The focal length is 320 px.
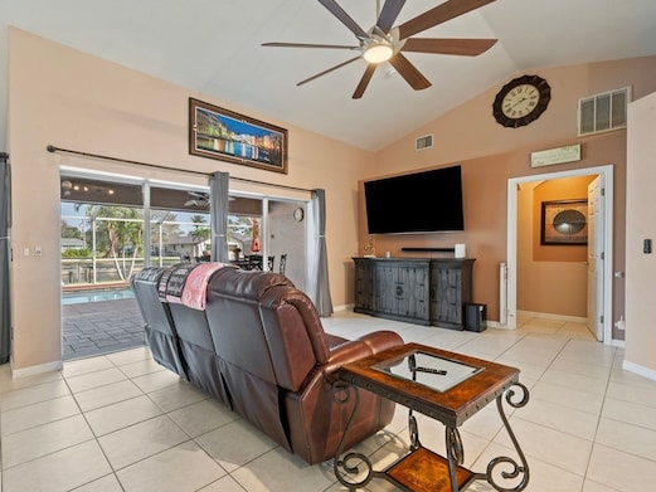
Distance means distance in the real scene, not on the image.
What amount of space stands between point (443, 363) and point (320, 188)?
454cm

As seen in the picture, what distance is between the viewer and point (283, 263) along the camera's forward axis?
6.26 m

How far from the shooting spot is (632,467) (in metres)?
1.94

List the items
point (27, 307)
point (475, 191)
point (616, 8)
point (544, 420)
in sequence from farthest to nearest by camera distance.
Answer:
point (475, 191), point (616, 8), point (27, 307), point (544, 420)

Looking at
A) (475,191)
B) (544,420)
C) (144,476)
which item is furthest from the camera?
(475,191)

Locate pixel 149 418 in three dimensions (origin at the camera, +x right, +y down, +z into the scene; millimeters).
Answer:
(-1328, 1274, 2260)

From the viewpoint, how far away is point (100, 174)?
3473 millimetres

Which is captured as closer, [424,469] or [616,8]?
[424,469]

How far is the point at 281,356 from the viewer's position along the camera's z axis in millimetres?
1592

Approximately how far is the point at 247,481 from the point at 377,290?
4.39 m

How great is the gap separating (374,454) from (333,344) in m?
0.72

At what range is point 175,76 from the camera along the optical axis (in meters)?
3.88

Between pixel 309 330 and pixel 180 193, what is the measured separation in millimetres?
3969

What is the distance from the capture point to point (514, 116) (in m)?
5.12

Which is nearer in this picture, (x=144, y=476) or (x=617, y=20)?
(x=144, y=476)

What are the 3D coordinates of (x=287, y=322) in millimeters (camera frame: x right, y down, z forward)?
(-204, 375, 1549)

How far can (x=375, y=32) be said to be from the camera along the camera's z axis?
239 centimetres

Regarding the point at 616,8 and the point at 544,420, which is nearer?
the point at 544,420

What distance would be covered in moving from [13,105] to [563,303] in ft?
25.4

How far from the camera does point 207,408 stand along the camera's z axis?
7.97 feet

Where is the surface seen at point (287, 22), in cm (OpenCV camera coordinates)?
(-46, -245, 348)

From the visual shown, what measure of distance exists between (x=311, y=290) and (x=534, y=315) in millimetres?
3862

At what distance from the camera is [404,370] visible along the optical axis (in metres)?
1.67
